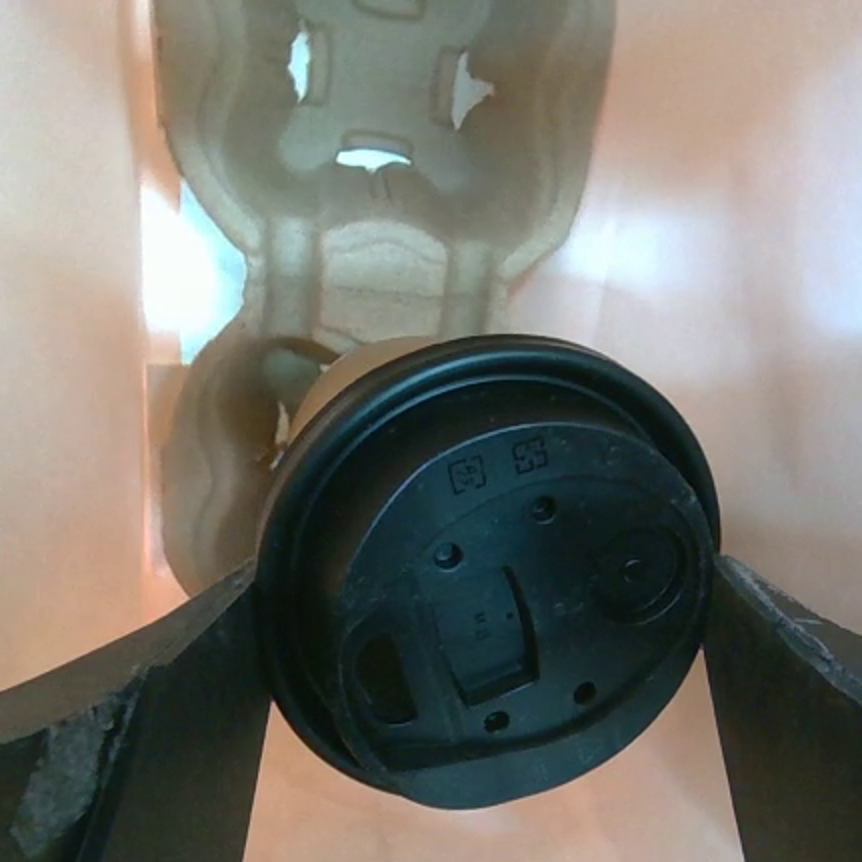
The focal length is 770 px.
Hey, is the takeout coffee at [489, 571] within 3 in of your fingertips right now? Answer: Yes
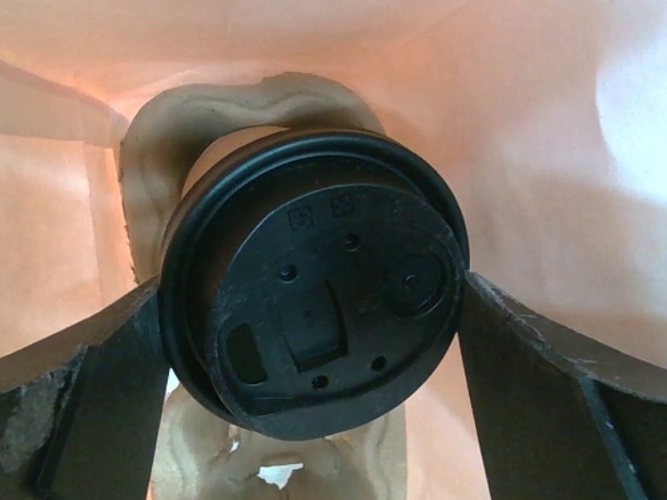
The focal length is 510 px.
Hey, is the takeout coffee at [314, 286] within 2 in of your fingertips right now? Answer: Yes
